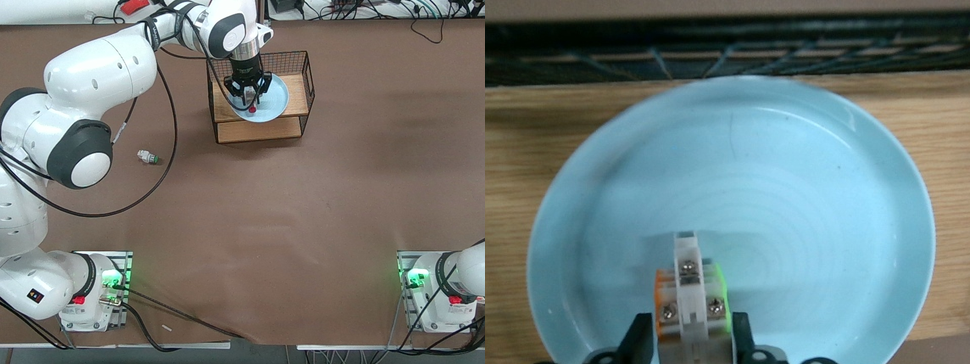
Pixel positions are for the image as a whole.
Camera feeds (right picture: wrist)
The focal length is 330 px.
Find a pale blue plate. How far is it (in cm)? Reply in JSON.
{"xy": [804, 221], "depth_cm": 16.1}
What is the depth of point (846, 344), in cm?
18.5
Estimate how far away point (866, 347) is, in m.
0.183
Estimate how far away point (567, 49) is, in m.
0.070
